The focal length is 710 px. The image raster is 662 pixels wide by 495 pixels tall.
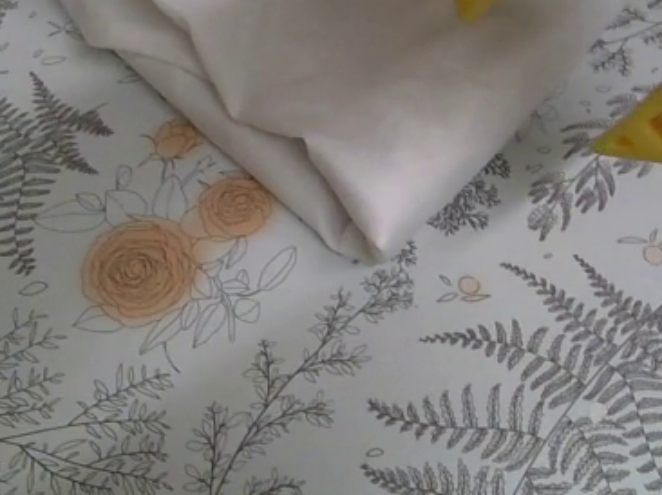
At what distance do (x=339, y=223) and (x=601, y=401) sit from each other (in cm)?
10.6

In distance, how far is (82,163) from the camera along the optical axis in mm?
268

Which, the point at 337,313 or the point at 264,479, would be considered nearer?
the point at 264,479

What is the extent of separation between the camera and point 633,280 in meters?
0.259

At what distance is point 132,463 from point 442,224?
0.439 ft

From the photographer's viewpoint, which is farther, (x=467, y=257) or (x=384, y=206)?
(x=467, y=257)

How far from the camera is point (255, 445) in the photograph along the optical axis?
22.4 cm

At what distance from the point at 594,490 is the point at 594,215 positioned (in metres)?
0.101

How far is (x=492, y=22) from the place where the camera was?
27.0cm

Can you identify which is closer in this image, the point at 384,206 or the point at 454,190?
the point at 384,206

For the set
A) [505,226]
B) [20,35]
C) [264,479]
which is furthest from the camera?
[20,35]

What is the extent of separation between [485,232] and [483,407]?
66 mm

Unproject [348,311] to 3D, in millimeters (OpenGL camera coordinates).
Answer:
(6, -22, -246)

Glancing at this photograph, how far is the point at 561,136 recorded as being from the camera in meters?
0.289

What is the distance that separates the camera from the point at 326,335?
242 millimetres

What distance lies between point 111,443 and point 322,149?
0.375 feet

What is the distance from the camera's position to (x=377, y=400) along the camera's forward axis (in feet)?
0.763

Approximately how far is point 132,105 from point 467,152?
0.136 m

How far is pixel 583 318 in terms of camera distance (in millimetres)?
251

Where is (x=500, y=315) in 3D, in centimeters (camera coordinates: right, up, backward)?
(5.9, -2.3, -25.0)

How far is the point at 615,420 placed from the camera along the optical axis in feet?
0.769

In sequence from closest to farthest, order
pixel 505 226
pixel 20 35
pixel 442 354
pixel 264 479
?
pixel 264 479
pixel 442 354
pixel 505 226
pixel 20 35

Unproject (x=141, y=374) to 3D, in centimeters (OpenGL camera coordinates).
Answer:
(-6.1, -4.1, -23.1)
